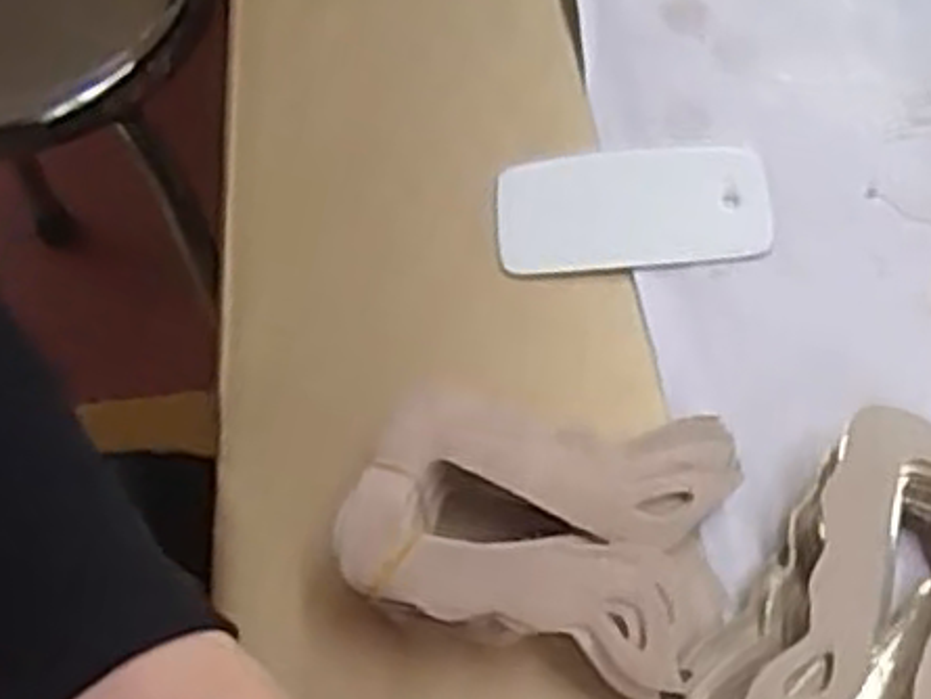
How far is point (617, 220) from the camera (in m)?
0.51
